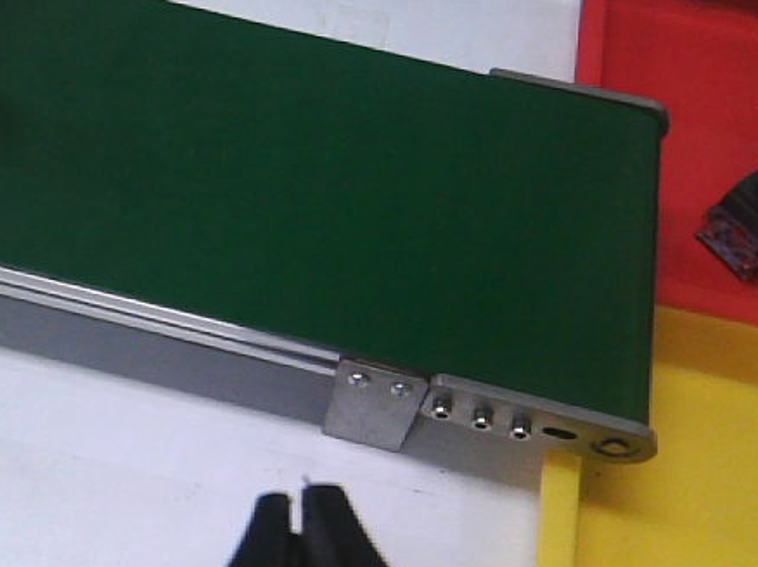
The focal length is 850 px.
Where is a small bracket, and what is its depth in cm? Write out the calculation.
Pixel: (376, 400)
Edges: (333, 395), (416, 415)
Span in pixels = √((416 − 333)² + (415 − 395)²) = 85 px
Real span ≈ 3.2 cm
Depth = focal length × real span / span in pixels = 850 × 3.2 / 85 = 32.0 cm
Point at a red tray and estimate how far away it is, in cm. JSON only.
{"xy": [722, 28], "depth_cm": 49.7}
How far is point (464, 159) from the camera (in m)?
0.348
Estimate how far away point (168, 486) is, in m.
0.347
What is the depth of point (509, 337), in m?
0.310
